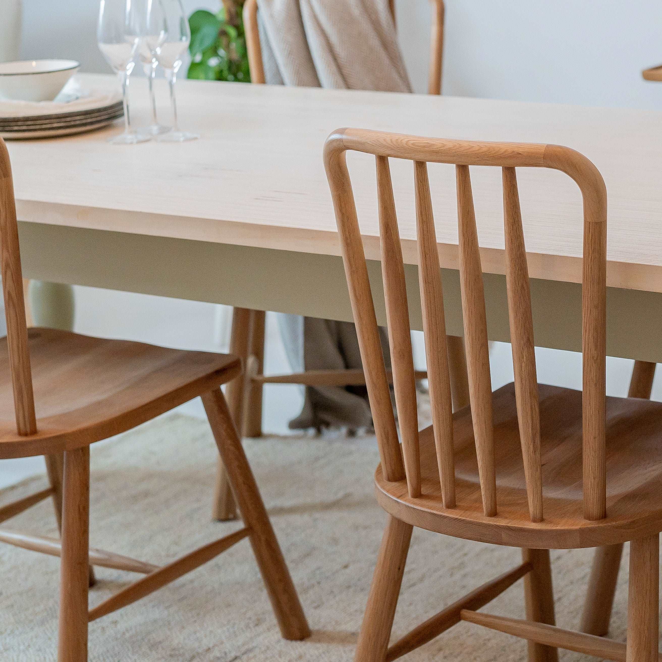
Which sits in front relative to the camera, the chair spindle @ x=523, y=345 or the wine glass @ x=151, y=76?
the chair spindle
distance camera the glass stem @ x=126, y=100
231.4 centimetres
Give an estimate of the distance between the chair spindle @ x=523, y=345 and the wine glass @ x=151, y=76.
96.2 centimetres
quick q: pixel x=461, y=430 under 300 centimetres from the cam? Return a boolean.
true
